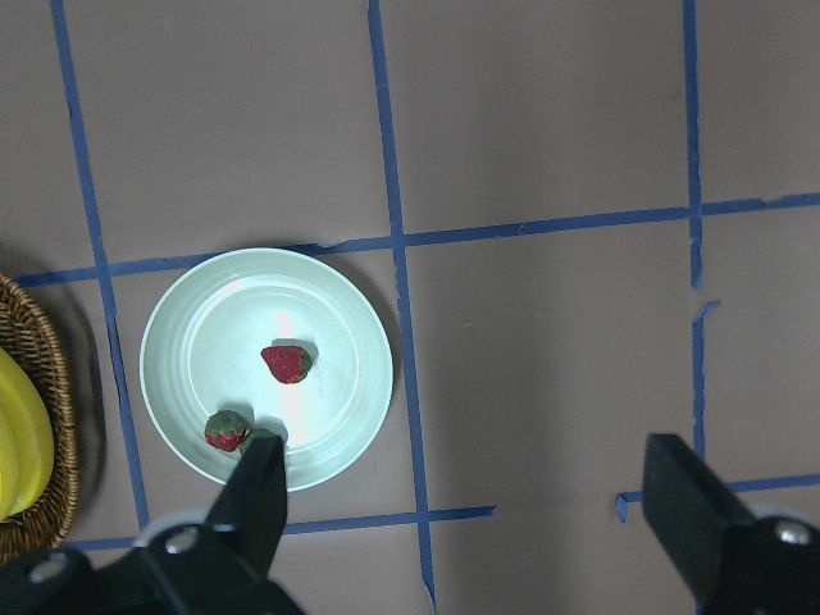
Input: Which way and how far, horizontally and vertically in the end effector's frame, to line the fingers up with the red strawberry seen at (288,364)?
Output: 119 millimeters to the left and 68 millimeters down.
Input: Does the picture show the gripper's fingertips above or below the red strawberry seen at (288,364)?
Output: Below.
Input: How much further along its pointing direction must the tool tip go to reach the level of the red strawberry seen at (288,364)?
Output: 289 millimeters.
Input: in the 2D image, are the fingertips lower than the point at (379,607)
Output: No.
